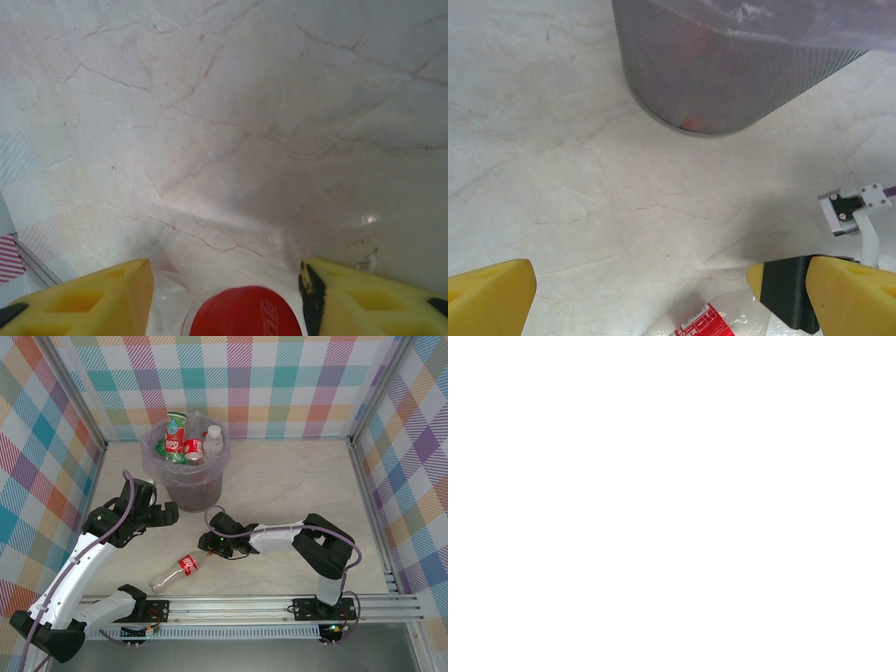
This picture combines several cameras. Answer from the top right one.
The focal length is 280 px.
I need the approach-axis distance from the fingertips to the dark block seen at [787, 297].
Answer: About 8.7cm along the axis.
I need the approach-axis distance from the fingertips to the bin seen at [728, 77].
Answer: About 13.6cm along the axis.
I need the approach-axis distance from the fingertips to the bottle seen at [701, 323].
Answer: About 11.1cm along the axis.
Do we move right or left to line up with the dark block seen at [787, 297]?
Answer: My answer: right.
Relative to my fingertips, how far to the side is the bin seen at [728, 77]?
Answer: Around 4.3cm right.
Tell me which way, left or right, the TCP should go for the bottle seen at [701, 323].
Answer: That's right.
